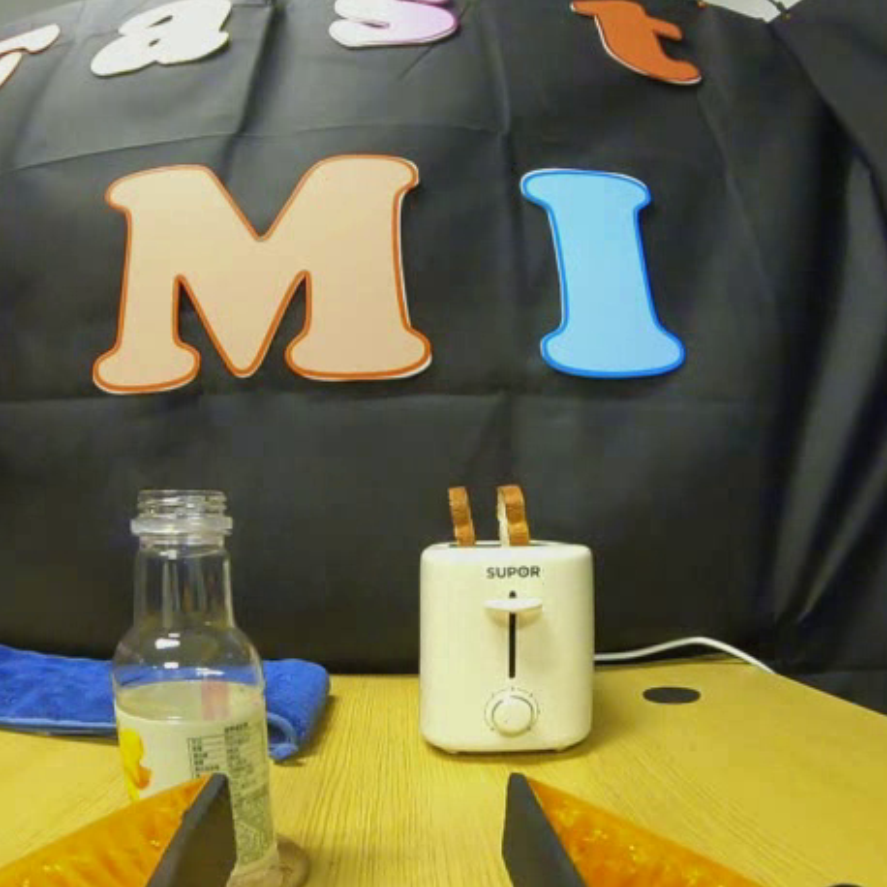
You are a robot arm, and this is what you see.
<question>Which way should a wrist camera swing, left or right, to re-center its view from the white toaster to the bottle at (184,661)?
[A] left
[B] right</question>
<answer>[A]</answer>
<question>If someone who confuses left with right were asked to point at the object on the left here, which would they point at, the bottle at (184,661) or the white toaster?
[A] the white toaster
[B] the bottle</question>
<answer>[A]</answer>
